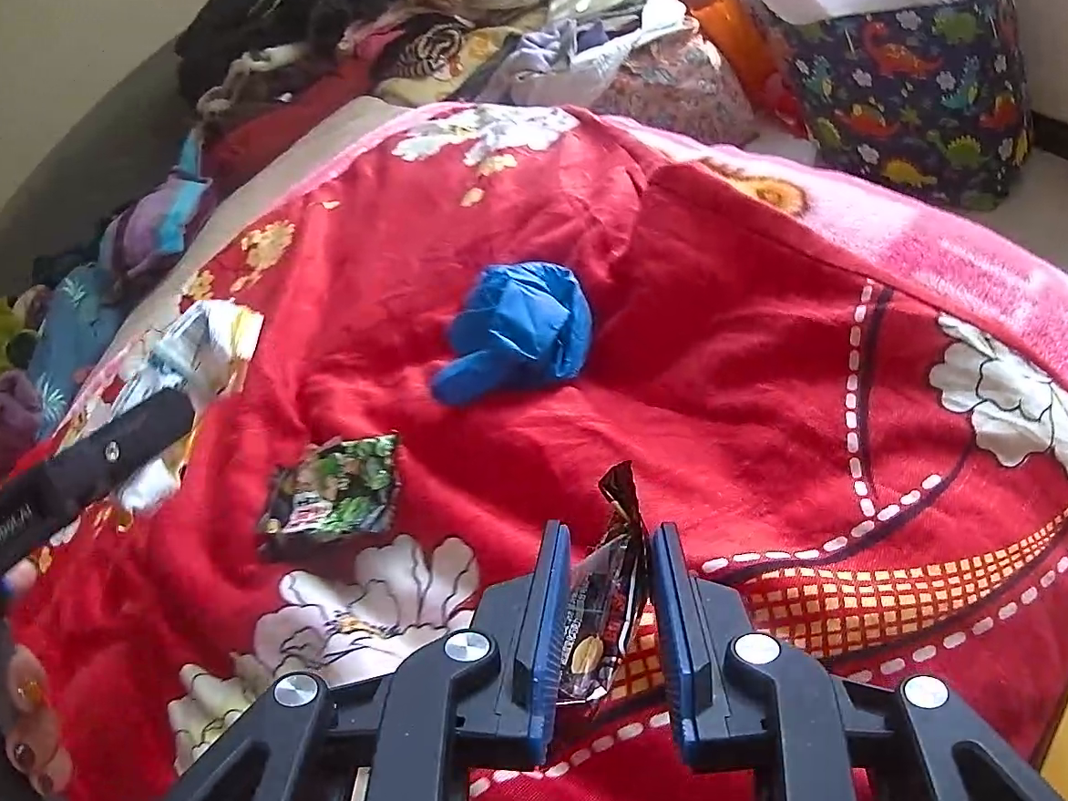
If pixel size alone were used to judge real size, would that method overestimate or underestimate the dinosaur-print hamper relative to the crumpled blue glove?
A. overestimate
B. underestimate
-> B
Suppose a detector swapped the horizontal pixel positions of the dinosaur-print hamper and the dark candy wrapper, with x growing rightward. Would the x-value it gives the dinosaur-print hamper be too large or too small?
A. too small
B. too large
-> A
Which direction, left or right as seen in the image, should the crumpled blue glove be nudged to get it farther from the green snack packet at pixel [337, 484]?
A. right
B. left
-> A
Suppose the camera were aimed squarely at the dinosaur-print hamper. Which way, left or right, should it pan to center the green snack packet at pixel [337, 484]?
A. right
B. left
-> B
